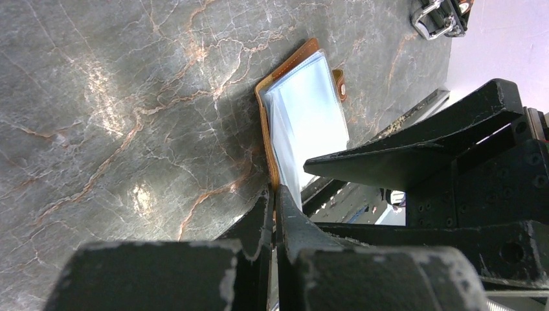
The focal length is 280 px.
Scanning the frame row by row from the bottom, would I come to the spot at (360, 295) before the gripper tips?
yes
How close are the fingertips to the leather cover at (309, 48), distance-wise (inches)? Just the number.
5.1
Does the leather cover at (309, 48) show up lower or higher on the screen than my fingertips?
higher
